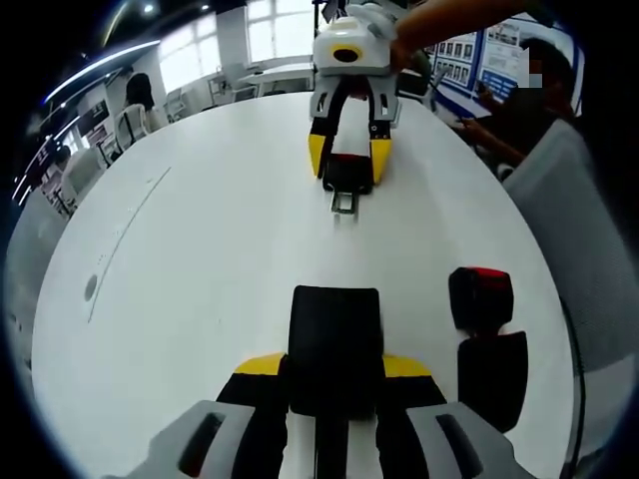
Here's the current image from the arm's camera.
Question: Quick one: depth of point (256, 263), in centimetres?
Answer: 16.7 cm

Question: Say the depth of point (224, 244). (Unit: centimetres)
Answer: 17.9 cm

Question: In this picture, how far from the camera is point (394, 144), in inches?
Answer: 11.2 in

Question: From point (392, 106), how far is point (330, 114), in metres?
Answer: 0.069 m

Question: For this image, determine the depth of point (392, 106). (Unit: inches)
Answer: 6.9 in

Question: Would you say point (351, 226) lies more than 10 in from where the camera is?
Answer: No

